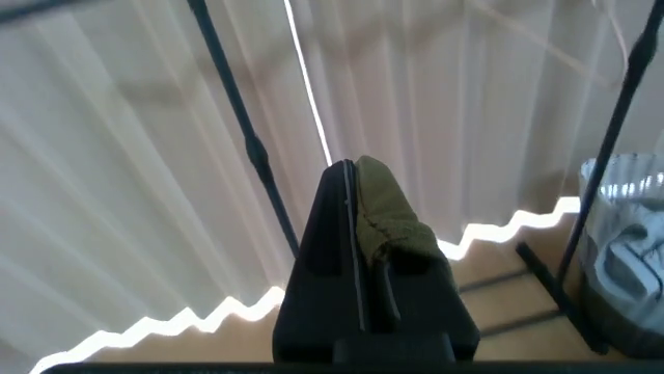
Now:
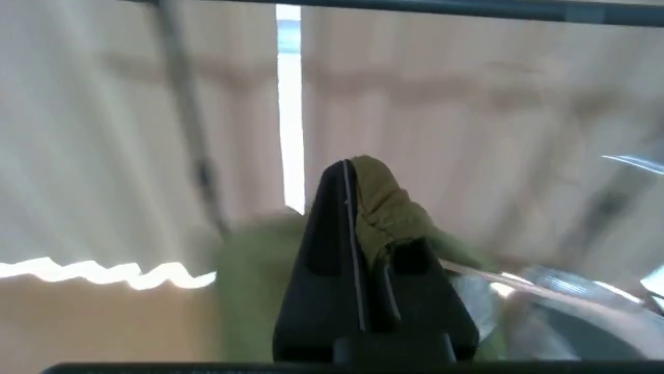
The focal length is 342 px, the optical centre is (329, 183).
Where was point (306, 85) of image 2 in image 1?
[315, 58]
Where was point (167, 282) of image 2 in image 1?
[231, 316]
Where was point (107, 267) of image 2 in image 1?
[167, 319]
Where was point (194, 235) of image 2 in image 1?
[244, 255]
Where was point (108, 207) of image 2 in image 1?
[155, 254]
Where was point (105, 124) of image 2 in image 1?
[134, 165]
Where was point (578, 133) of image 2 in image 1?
[578, 20]
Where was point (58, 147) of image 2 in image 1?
[95, 204]
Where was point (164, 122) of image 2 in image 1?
[190, 143]
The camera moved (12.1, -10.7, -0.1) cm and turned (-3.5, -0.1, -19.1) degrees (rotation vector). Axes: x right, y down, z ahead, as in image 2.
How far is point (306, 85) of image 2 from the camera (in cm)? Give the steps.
In image 1: (315, 58)
Lens distortion: small
Corrected for the turn = (315, 58) rotated by (3.5, 0.1, 19.1) degrees = (361, 37)
Disparity in x = 361 − 306 = 55 px
Pixels from centre = 361 − 329 = 32 px
Depth = (focal length × move right − pixels from centre × move ahead) / disparity = (342 × 12.1 − 32 × (-0.1)) / 55 = (4138.2 − (-3.2)) / 55 = 4141.4 / 55 = 75.3 cm
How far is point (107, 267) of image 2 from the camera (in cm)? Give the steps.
In image 1: (167, 319)
Lens distortion: small
Corrected for the turn = (167, 319) rotated by (3.5, 0.1, 19.1) degrees = (139, 237)
Disparity in x = 139 − 107 = 32 px
Pixels from centre = 139 − 329 = -190 px
Depth = (focal length × move right − pixels from centre × move ahead) / disparity = (342 × 12.1 − (-190) × (-0.1)) / 32 = (4138.2 − 19) / 32 = 4119.2 / 32 = 128.7 cm
